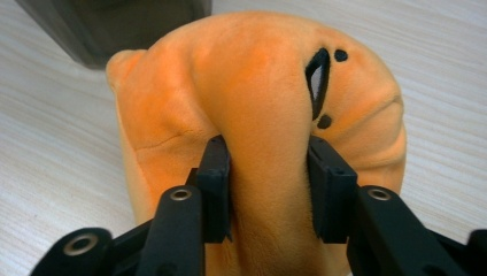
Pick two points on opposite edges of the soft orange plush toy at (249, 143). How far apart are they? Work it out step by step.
Real size ≈ 13.9 cm
Edge pixels: (122, 143), (404, 143)
Size in pixels = 404 - 122 = 282 px
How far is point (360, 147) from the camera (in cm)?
11.4
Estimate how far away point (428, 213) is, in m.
0.163
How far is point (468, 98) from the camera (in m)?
0.205
